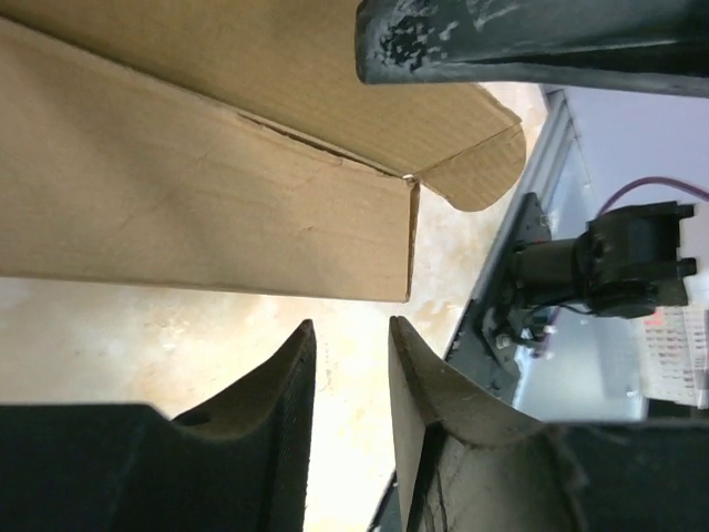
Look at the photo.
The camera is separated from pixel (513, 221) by 49.4cm.
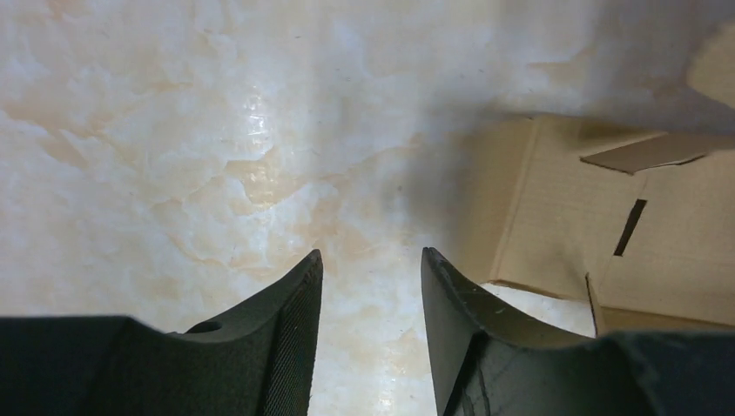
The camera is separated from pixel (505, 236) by 18.9cm.
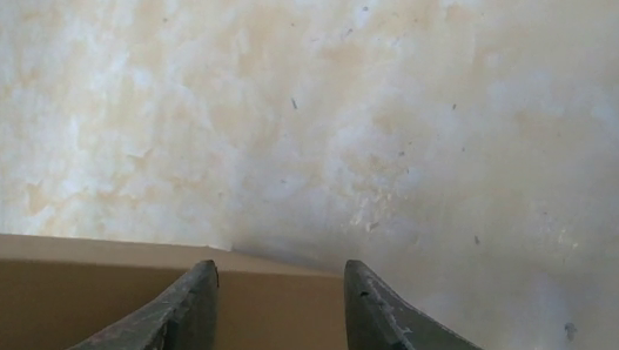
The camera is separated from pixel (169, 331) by 9.1cm.
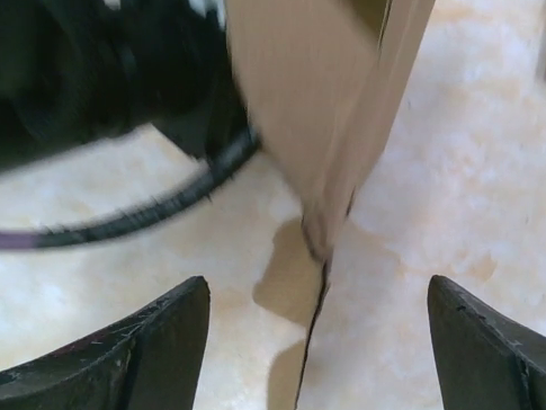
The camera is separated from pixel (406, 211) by 31.2cm.
